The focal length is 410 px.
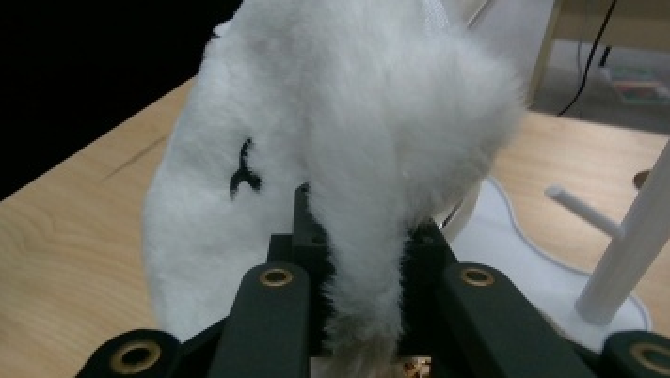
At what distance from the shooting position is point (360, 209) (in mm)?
78

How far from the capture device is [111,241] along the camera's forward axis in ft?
1.12

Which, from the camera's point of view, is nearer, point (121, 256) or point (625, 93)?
point (121, 256)

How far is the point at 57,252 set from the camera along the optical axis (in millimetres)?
334

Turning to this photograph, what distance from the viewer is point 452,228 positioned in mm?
243

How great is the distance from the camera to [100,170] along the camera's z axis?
41.7 cm

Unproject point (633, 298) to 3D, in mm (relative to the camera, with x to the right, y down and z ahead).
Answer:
(187, 69, 262)

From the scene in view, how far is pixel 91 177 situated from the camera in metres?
0.41

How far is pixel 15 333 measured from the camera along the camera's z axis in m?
0.28

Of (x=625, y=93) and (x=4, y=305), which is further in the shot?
(x=625, y=93)

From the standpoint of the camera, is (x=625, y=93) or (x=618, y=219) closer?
(x=618, y=219)

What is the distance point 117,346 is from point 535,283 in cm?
27.6

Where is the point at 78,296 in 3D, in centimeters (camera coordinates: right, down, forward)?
(-19.5, 8.1, 30.0)

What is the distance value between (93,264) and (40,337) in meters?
0.07

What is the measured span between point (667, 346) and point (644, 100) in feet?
6.62

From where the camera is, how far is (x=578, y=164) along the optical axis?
383 millimetres

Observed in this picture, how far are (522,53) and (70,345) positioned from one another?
7.347 ft
